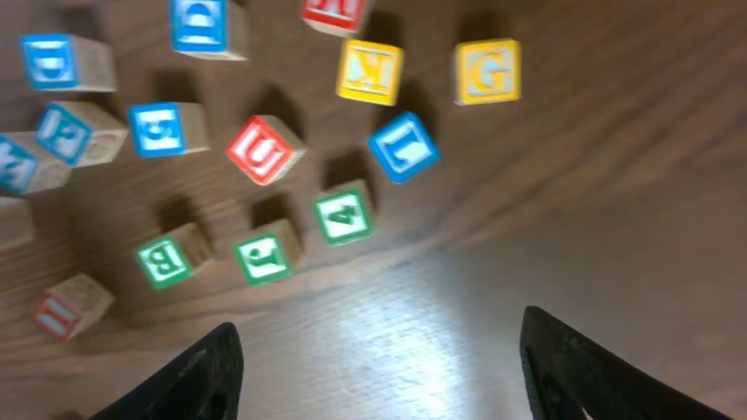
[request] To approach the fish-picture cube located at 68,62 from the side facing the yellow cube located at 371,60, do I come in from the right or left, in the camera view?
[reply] Right.
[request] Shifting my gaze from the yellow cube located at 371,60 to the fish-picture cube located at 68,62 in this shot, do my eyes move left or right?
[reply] Left.
